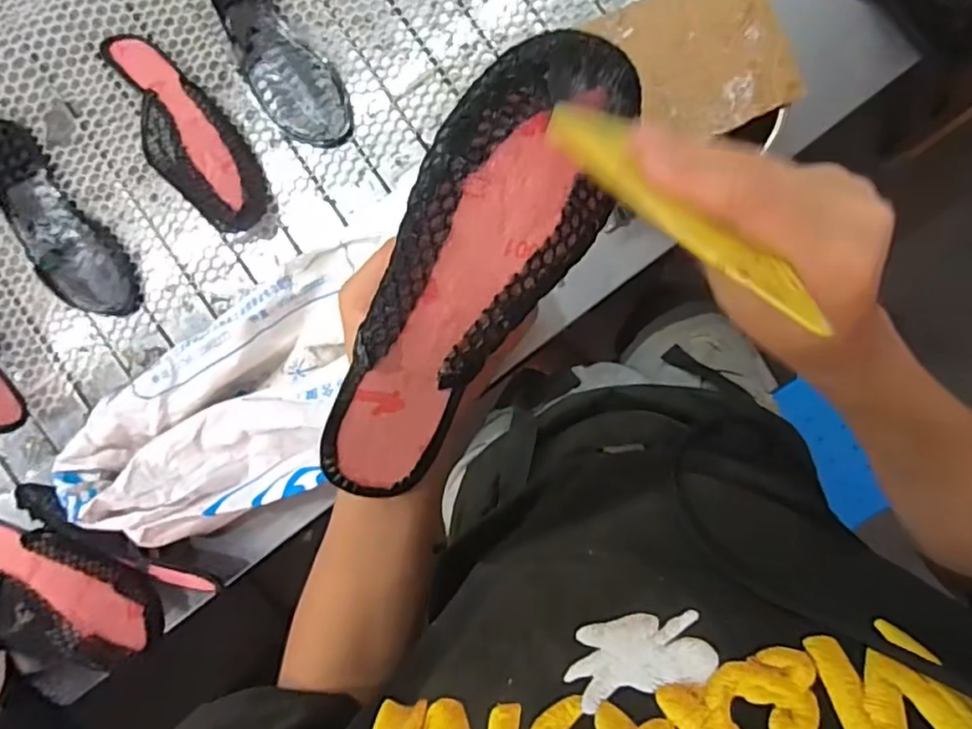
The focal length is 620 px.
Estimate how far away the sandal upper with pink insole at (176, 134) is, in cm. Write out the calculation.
Edges: (100, 45), (269, 213)
Physical size: about 26.6 cm
Size in the image = sqrt((269 - 100)^2 + (213 - 45)^2) = 238 px
Depth = focal length * physical size / size in the image = 620 * 26.6 / 238 = 69.3 cm
